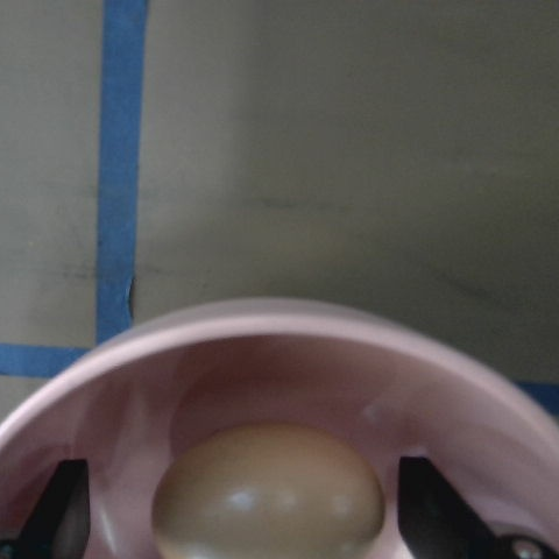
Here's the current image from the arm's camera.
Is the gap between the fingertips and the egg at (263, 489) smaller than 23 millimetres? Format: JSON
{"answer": false}
